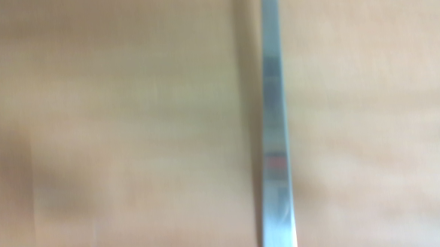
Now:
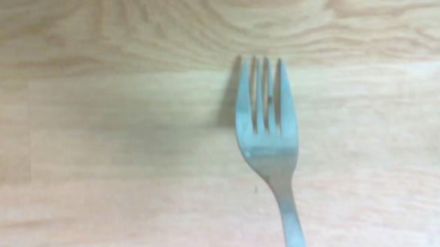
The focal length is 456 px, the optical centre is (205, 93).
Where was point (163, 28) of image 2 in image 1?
out of view
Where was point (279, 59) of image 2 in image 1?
out of view
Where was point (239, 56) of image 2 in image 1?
out of view
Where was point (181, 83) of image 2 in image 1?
out of view
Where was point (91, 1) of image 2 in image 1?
out of view
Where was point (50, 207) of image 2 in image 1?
[46, 14]
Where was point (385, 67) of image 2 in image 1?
out of view
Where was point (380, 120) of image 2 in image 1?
out of view
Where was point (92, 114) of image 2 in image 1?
out of view
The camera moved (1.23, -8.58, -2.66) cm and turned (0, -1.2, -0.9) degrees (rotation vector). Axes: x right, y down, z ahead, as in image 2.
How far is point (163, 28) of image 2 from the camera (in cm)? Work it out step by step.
Match in image 1: out of view, so can't triangulate
Estimated depth ≈ 21.5 cm
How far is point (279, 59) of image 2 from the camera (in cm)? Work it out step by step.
Match in image 1: out of view, so can't triangulate
Estimated depth ≈ 21.4 cm
